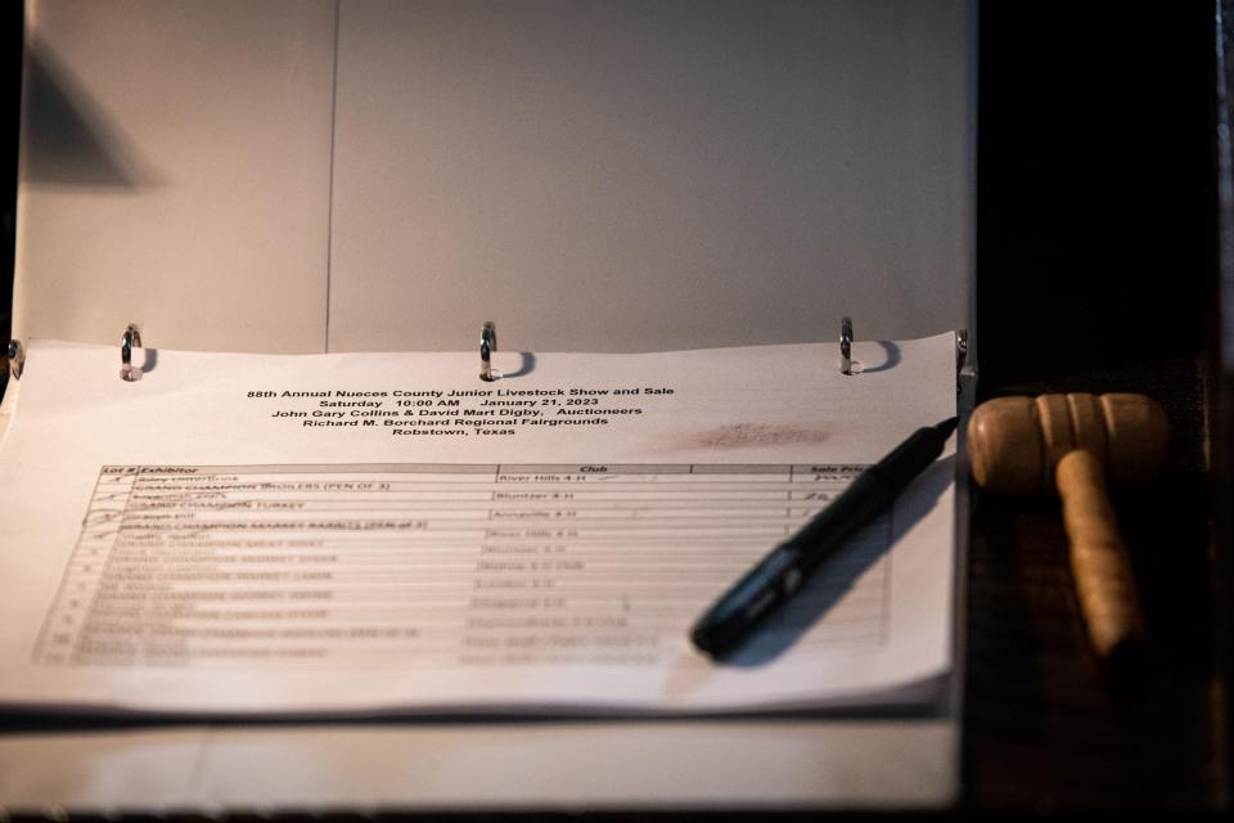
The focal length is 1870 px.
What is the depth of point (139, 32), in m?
0.69
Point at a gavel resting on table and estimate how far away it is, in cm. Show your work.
Pixel: (1081, 481)
Edges: (1045, 396), (1135, 656)
Size in the image = √((1135 - 1045)² + (656 - 396)²) = 275 px
Physical size ≈ 8.3 cm
Depth = focal length · physical size / size in the image = 1870 · 8.3 / 275 = 56.4 cm
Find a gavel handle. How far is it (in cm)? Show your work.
Pixel: (1098, 558)
Edges: (1075, 453), (1121, 653)
Size in the image = √((1121 - 1075)² + (653 - 453)²) = 205 px
Physical size ≈ 5.7 cm
Depth = focal length · physical size / size in the image = 1870 · 5.7 / 205 = 52.0 cm
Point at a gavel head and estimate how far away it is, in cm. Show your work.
Pixel: (1063, 430)
Edges: (968, 445), (1169, 432)
Size in the image = √((1169 - 968)² + (445 - 432)²) = 201 px
Physical size ≈ 6.1 cm
Depth = focal length · physical size / size in the image = 1870 · 6.1 / 201 = 56.8 cm
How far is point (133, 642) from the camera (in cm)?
52.3
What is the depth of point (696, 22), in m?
0.68
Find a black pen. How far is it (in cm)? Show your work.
Pixel: (816, 540)
Edges: (698, 646), (955, 419)
Size in the image = √((955 - 698)² + (646 - 419)²) = 343 px
Physical size ≈ 9.8 cm
Depth = focal length · physical size / size in the image = 1870 · 9.8 / 343 = 53.4 cm
